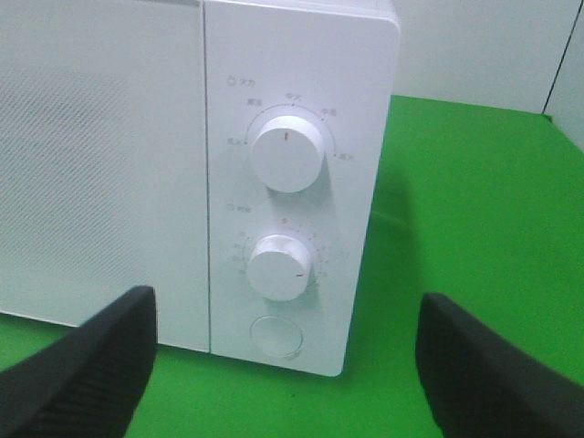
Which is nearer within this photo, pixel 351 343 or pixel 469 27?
pixel 351 343

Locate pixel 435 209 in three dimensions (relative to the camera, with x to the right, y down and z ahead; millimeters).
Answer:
(179, 9, 569)

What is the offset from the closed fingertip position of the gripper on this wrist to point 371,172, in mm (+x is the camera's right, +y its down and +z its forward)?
(42, -47, 121)

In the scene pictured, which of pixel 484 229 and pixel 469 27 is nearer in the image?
pixel 484 229

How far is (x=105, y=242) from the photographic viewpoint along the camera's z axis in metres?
0.29

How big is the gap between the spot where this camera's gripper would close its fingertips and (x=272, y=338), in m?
0.19

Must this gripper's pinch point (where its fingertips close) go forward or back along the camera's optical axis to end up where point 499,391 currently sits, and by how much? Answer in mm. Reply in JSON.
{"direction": "back", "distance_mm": 33}

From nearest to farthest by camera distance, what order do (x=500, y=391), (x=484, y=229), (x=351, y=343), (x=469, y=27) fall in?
(x=500, y=391) → (x=351, y=343) → (x=484, y=229) → (x=469, y=27)

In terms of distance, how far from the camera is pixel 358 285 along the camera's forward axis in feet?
1.39

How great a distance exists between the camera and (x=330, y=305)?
0.938 feet

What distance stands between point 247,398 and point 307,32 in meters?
0.23

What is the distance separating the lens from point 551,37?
85.5 cm

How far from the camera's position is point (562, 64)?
87.7cm

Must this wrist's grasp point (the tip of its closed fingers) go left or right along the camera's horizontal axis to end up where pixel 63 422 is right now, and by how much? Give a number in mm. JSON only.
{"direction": "left", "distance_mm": 32}

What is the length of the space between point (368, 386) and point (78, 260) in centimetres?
21.6

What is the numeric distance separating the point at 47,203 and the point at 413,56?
79.3 cm

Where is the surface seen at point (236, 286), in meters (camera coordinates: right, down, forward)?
(-0.035, 0.053, 0.288)

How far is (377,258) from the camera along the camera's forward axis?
466mm

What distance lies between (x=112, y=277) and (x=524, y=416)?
273mm

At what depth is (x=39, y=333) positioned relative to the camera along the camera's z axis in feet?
1.12

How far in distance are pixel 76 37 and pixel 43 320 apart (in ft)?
0.68

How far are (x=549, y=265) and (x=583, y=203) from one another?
0.20 meters

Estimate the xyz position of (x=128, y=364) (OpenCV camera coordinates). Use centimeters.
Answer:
(-3.4, 3.3, 9.5)

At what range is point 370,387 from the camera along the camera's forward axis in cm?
32.6

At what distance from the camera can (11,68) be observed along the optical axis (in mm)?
240

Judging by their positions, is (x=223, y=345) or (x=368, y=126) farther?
(x=223, y=345)

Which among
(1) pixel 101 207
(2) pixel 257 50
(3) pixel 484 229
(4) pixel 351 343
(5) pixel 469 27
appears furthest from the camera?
(5) pixel 469 27
